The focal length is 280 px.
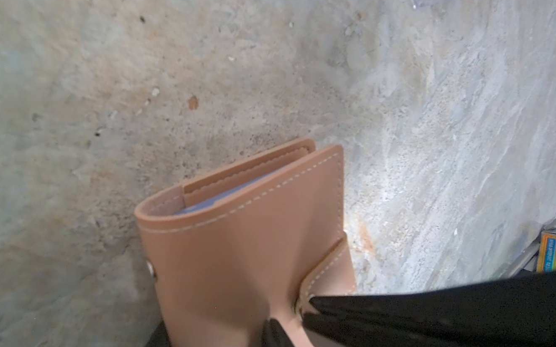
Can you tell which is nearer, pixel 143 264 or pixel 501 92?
pixel 143 264

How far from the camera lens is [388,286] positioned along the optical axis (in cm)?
19.9

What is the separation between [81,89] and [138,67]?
0.051 ft

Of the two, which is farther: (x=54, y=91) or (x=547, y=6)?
(x=547, y=6)

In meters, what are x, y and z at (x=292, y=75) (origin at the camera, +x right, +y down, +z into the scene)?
(0.004, -0.034, 0.109)

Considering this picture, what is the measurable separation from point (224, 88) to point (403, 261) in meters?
0.171

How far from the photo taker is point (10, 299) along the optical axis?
5.7cm

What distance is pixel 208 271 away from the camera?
74mm

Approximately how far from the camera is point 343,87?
0.130 m

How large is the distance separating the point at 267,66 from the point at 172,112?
39mm

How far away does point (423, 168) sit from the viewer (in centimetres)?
19.8

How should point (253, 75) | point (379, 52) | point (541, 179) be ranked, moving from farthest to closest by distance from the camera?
point (541, 179) → point (379, 52) → point (253, 75)

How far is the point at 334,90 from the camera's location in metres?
0.127

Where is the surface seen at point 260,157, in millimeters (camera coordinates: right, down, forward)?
(-7, -5, 101)

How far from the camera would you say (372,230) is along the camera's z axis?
17.0 cm

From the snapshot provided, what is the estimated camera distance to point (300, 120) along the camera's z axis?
11.6 centimetres

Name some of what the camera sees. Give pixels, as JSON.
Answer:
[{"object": "card holder", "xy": [243, 238]}]

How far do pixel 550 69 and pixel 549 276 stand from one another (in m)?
0.345
